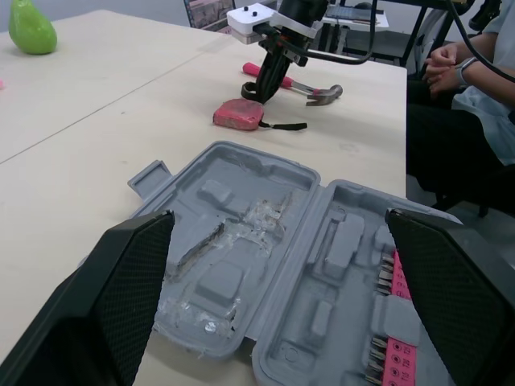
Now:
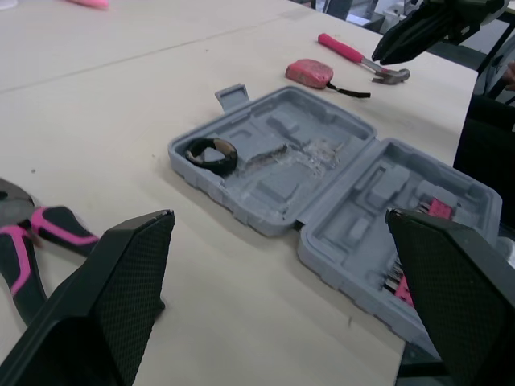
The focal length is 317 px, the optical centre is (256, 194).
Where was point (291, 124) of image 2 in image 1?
[224, 194]
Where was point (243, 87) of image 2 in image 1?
[161, 163]
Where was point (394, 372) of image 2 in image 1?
out of view
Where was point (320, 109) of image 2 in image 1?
[255, 162]
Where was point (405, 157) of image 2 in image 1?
[356, 197]
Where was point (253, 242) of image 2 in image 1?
[201, 375]
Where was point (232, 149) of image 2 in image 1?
hidden
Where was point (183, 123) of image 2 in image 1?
[99, 221]
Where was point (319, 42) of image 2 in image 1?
[244, 72]
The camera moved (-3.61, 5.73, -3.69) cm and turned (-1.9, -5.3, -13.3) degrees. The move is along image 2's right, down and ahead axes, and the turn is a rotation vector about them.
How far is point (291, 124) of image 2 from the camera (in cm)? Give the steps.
Match in image 1: (224, 194)
Lens distortion: small
Without the rotation = (224, 194) rotated by (1.9, 5.3, 13.3) degrees = (255, 180)
Shift in y = 180 - 124 = 56 px
Pixels from centre = 180 - 194 = -14 px
Depth = (focal length · move down - pixels from centre · move ahead) / shift = (317 · 5.73 - (-14) · (-3.69)) / 56 = (1816.41 - 51.66) / 56 = 1764.75 / 56 = 31.5 cm
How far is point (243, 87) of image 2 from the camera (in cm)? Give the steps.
Match in image 1: (161, 163)
Lens distortion: small
Without the rotation = (161, 163) rotated by (1.9, 5.3, 13.3) degrees = (202, 136)
Shift in y = 136 - 87 = 49 px
Pixels from centre = 136 - 194 = -58 px
Depth = (focal length · move down - pixels from centre · move ahead) / shift = (317 · 5.73 - (-58) · (-3.69)) / 49 = (1816.41 - 214.02) / 49 = 1602.39 / 49 = 32.7 cm
